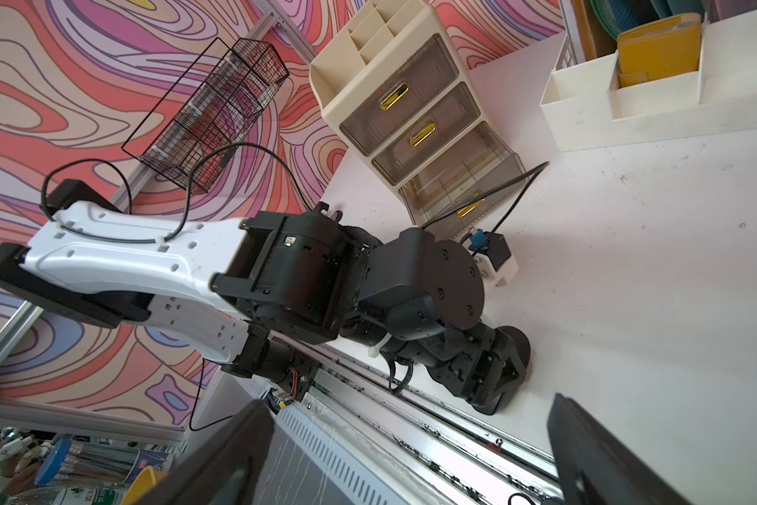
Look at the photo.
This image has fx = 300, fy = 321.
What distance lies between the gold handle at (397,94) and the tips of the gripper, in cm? About 44.6 cm.
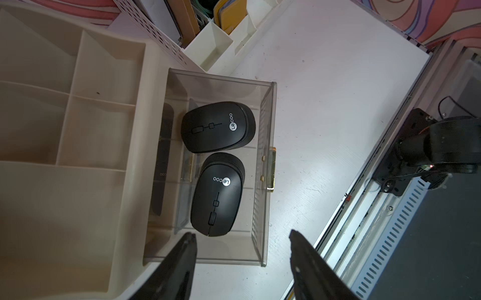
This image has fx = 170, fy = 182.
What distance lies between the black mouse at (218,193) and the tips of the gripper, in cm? About 12.3 cm.
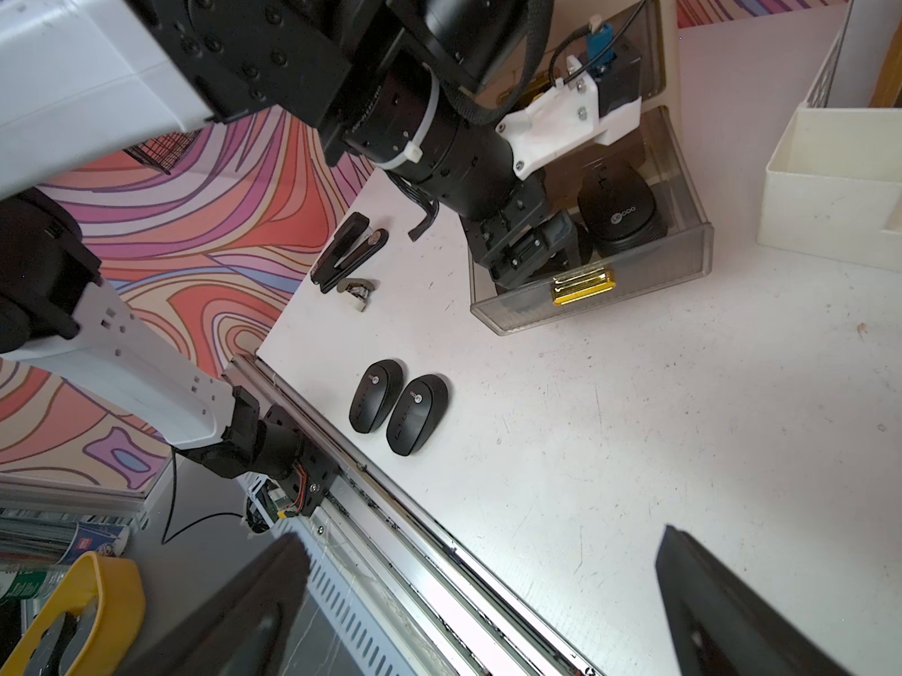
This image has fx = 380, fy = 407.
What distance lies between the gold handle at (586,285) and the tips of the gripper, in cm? About 26.2 cm.
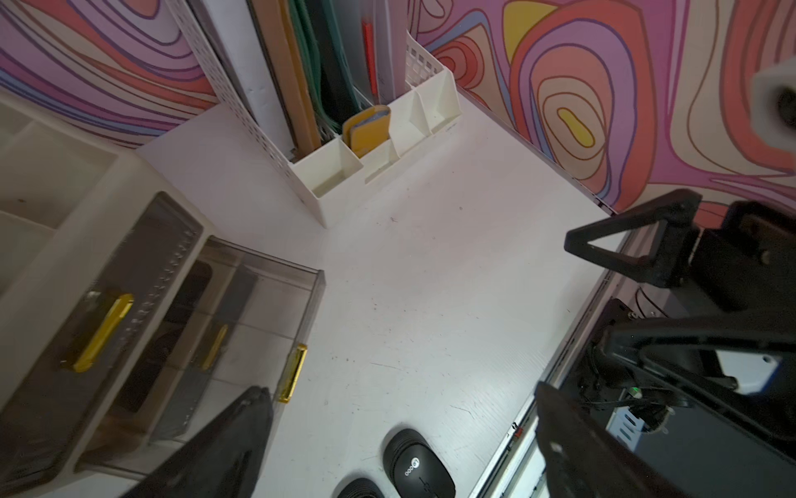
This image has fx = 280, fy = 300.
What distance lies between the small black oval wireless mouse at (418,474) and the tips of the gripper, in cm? About 32.0 cm.
